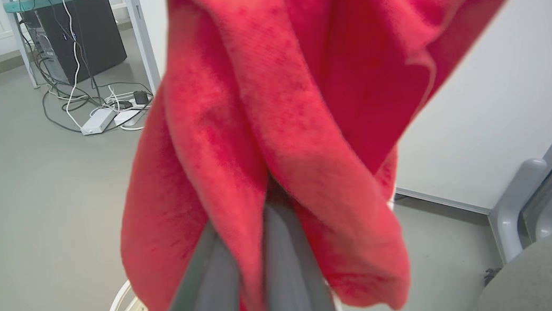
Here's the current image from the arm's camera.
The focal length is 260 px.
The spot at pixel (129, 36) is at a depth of 89.3 inches.
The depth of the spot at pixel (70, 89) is 56.2 inches.
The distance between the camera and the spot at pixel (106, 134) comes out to 41.8 inches.
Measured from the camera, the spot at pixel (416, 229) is 27.7 inches away.
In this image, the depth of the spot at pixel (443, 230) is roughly 27.6 inches.
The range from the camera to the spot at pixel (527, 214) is 24.2 inches.
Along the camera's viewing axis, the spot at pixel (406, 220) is 28.6 inches out.
